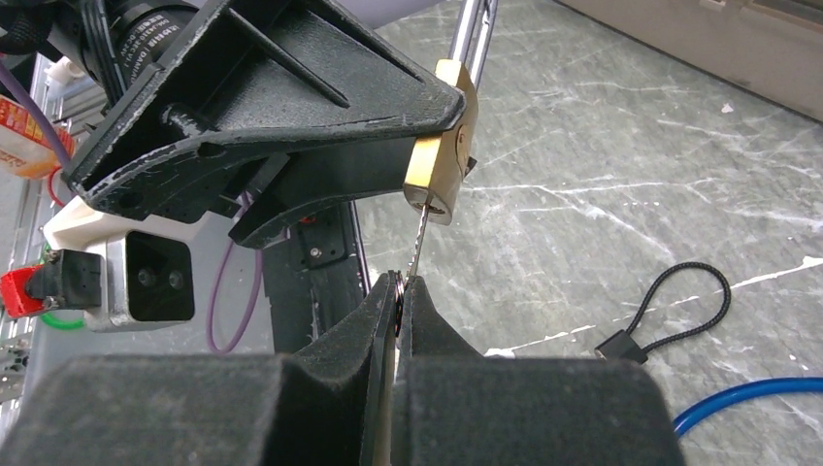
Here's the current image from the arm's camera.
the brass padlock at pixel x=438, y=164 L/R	right
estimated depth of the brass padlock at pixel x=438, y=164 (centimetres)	14
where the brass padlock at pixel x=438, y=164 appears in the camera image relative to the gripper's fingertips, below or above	above
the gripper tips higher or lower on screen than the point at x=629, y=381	higher
